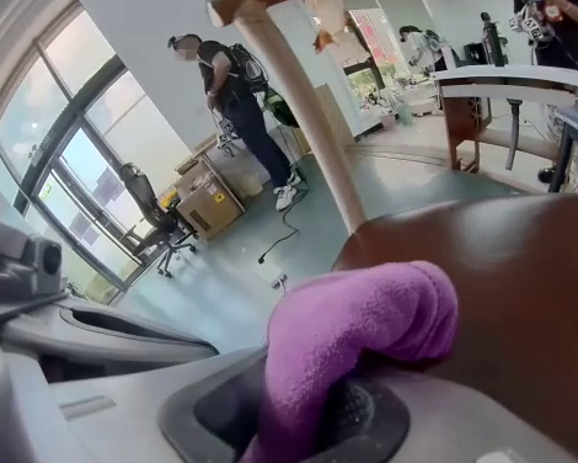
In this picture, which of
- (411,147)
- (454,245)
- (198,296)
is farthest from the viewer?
(411,147)

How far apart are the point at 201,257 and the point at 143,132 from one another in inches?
78.01

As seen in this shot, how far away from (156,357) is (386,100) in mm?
3730

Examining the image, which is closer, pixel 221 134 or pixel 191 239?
pixel 221 134

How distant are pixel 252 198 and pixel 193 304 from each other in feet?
4.465

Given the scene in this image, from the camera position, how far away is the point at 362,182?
1135mm

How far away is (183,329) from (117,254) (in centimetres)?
265.2

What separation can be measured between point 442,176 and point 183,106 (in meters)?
2.585

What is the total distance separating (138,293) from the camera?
2063mm

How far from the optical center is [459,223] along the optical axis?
13.2cm

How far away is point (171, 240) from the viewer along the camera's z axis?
2.258 meters

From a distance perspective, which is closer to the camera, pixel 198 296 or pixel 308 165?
pixel 198 296

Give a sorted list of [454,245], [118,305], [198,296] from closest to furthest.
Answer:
[454,245]
[198,296]
[118,305]

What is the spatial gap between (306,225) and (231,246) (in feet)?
2.203

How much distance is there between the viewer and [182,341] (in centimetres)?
8.9

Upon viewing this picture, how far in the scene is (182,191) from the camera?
180.6 cm

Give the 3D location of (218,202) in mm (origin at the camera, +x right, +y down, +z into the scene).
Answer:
(-680, -290, 1751)

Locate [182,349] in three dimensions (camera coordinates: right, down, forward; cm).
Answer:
(-5.7, 6.0, 7.8)

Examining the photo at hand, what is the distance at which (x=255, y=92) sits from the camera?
130.5 cm

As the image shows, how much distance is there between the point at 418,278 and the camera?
7.3 centimetres

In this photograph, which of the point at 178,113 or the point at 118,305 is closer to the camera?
the point at 178,113

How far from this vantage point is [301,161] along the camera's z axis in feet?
7.392

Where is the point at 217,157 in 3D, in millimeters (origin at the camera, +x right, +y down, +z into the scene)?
(-778, -829, 1943)
